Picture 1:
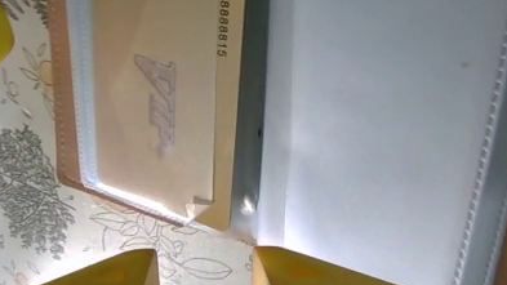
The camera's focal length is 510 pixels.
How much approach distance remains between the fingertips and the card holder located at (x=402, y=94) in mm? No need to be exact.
35
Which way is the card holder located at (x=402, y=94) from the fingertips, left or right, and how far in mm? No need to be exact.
47 right
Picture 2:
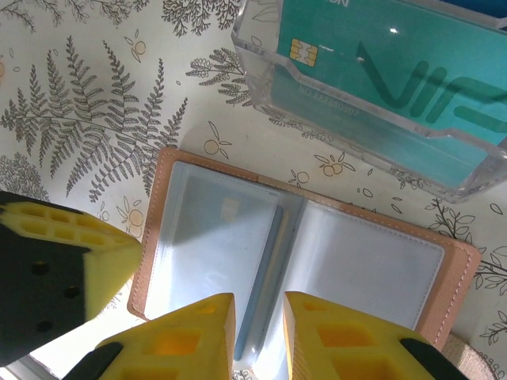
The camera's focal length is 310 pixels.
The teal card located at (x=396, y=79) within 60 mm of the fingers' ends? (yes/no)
no
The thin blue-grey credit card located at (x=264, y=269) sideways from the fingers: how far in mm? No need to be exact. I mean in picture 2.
4 right
